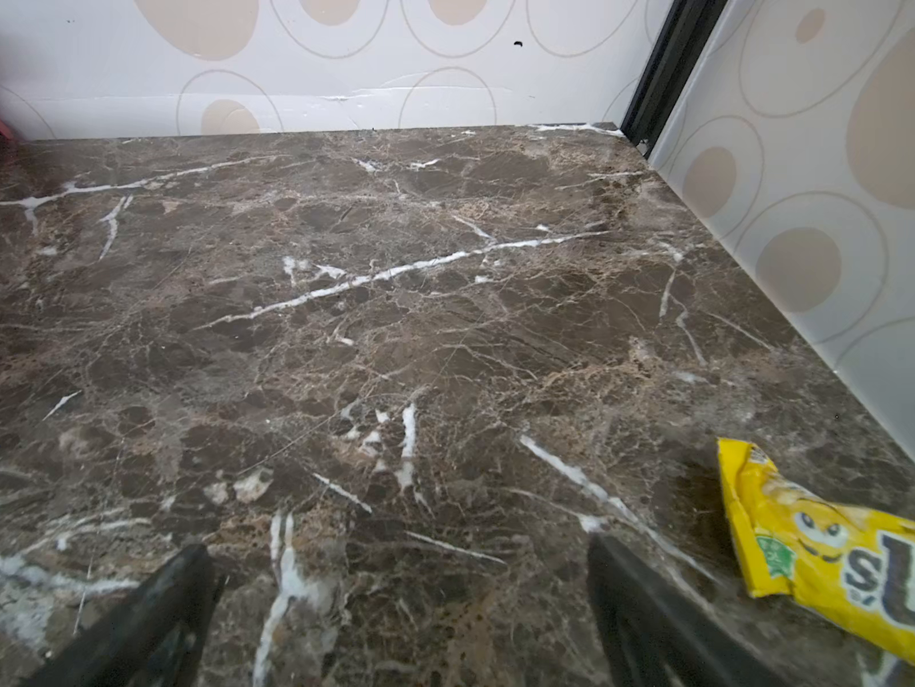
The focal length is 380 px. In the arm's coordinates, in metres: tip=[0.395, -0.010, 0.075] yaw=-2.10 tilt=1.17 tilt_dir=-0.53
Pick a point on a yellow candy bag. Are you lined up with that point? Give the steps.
Yellow candy bag: pixel (846, 571)
Going straight down, the gripper lands at: (402, 605)
Offset right in the image ≈ 0.151 m
Offset up in the image ≈ 0.007 m
Image right, in the arm's axes = (cos(yaw), sin(yaw)) = (cos(-2.10), sin(-2.10)) = (-0.505, -0.863)
Image up, in the arm's axes = (-sin(yaw), cos(yaw)) = (0.863, -0.505)
Move = offset right × image right + offset up × image up = 0.151 × (-0.505, -0.863) + 0.007 × (0.863, -0.505) = (-0.070, -0.134) m
Target = tip + move = (0.395, -0.010) + (-0.070, -0.134) = (0.325, -0.144) m
Distance to move = √((-0.070)² + (-0.134)²) = 0.151 m
Lined up (within 0.02 m)? 0.151 ≥ 0.02, so no
